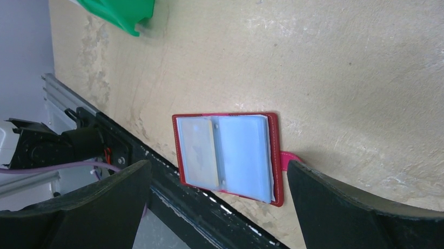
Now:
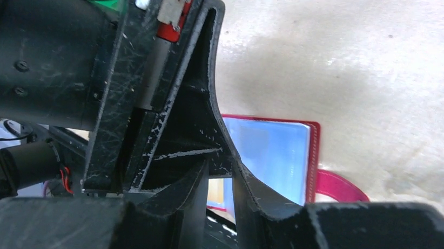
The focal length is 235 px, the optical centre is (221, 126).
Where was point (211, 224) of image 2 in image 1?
[212, 203]
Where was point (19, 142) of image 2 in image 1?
[76, 125]
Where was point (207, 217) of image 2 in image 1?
[210, 197]
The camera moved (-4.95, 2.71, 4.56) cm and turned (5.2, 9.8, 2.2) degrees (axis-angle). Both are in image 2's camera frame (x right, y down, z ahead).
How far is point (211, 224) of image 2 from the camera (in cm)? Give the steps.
Match in image 1: (212, 203)
Lens distortion: small
With the camera's turn undone = (212, 203) rotated by (-5.2, -9.8, -2.2) degrees = (174, 230)
Parallax in x = 174 - 211 = -37 px
Pixels from centre = 174 - 221 = -47 px
Depth = (focal length · move right - pixels from centre · move ahead) / parallax = (235 · (-4.95) - (-47) · 4.56) / (-37) = (-1163.25 - (-214.32)) / (-37) = -948.93 / (-37) = 25.6 cm
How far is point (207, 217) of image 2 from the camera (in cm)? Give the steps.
Match in image 1: (210, 197)
Lens distortion: small
With the camera's turn undone = (210, 197) rotated by (-5.2, -9.8, -2.2) degrees = (171, 224)
Parallax in x = 171 - 207 = -36 px
Pixels from centre = 171 - 221 = -50 px
Depth = (focal length · move right - pixels from centre · move ahead) / parallax = (235 · (-4.95) - (-50) · 4.56) / (-36) = (-1163.25 - (-228)) / (-36) = -935.25 / (-36) = 26.0 cm
